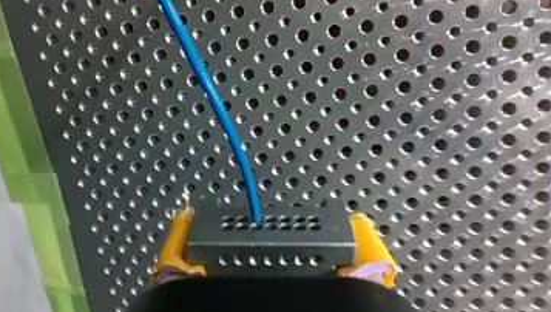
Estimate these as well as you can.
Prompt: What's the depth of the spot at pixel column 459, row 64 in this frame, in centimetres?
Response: 29 centimetres

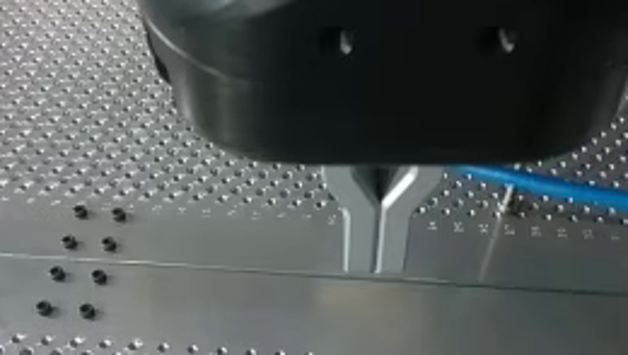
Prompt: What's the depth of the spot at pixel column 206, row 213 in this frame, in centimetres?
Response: 58 centimetres

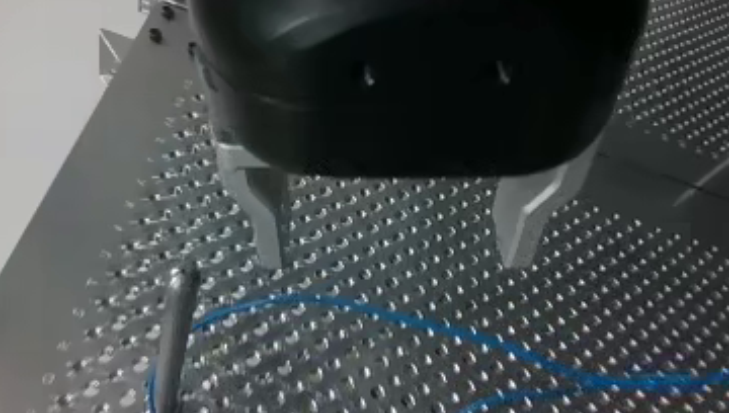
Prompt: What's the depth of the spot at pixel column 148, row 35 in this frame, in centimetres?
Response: 49 centimetres

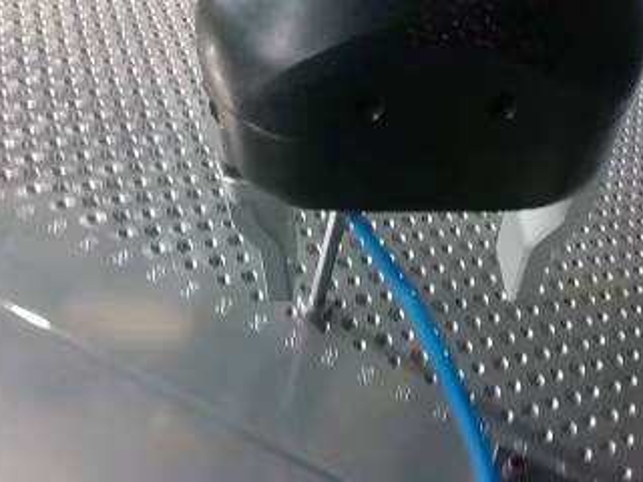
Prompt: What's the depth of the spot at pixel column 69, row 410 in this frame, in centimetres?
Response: 26 centimetres

